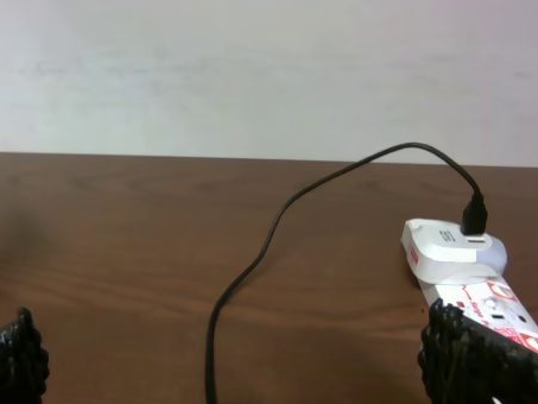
is the socket at (467, 267) more right than the gripper fingers
(Y/N)

Y

if the hand moves 40cm straight ahead, does it still fall short of the socket at (467, 267)
(Y/N)

N

